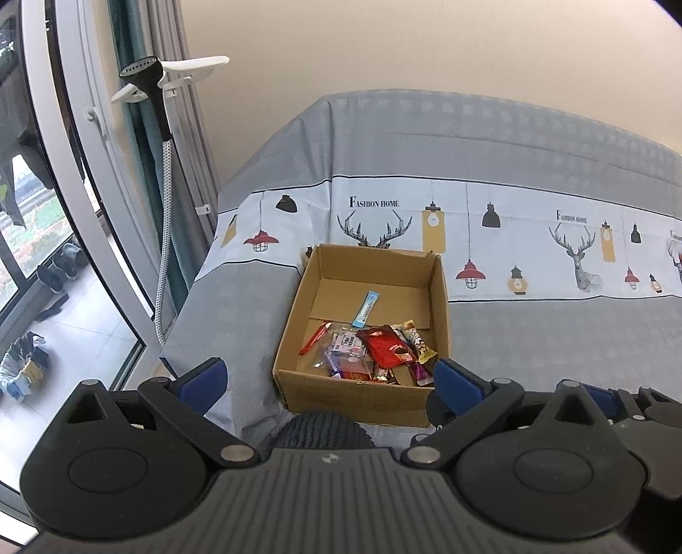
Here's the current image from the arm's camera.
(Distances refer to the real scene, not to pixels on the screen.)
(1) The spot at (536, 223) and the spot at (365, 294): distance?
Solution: 53.2 centimetres
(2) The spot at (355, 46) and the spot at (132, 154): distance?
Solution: 78.1 centimetres
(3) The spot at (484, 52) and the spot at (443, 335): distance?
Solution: 85.1 centimetres
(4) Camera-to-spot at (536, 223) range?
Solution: 75.0 centimetres
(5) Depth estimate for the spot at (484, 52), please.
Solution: 68.9 centimetres
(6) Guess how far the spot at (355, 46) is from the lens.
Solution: 76.9 centimetres
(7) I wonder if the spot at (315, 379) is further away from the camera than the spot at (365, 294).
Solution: no
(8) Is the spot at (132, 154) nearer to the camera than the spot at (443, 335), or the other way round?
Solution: the spot at (443, 335)
